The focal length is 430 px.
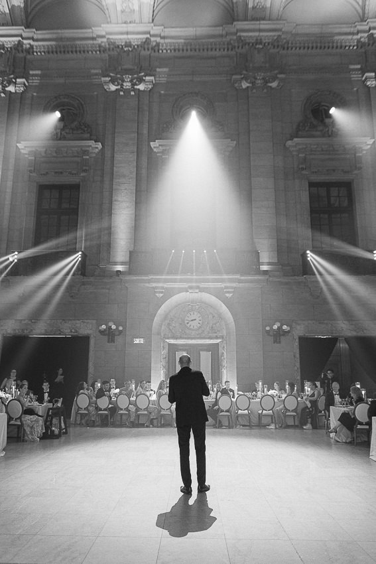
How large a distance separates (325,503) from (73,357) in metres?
12.2

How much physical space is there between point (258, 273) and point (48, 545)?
12.5 metres

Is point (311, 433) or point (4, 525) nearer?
point (4, 525)

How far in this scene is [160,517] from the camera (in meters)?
4.62

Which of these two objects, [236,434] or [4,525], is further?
[236,434]

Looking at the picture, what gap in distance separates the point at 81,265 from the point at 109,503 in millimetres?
11494

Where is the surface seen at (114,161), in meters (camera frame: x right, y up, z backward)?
(-2.94, 4.80, -17.03)

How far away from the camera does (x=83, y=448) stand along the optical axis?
29.0 ft

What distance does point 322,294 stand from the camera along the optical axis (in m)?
15.5

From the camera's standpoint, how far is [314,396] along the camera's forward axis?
12695 millimetres

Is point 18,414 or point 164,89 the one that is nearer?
point 18,414

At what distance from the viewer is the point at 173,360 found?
15.7 m

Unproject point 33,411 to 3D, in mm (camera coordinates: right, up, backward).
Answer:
(-3641, -3040, -10055)

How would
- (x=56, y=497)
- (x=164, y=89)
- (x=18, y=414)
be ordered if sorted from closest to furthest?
(x=56, y=497) < (x=18, y=414) < (x=164, y=89)

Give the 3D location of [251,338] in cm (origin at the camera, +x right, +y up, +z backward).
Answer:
(226, -199, -1514)

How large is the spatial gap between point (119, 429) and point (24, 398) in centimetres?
284

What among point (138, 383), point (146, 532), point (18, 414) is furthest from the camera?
point (138, 383)

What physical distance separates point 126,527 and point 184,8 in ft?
65.0

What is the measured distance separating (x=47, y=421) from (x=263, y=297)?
28.1 ft

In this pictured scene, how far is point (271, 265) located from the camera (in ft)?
51.6

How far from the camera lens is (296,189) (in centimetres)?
1684

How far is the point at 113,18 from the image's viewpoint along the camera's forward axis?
688 inches

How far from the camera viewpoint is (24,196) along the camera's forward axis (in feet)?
56.1
